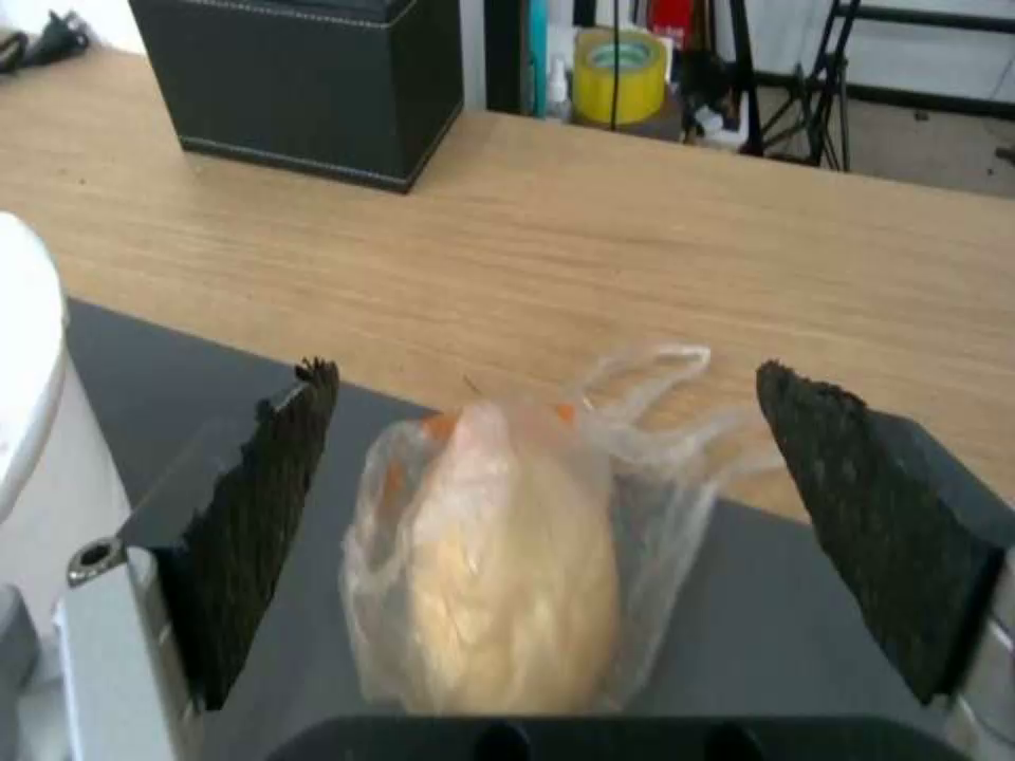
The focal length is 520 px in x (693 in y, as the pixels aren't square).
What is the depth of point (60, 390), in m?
0.150
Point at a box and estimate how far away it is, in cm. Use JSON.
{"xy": [336, 88], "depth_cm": 34.8}
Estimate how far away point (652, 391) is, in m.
0.262
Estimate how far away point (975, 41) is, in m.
2.119
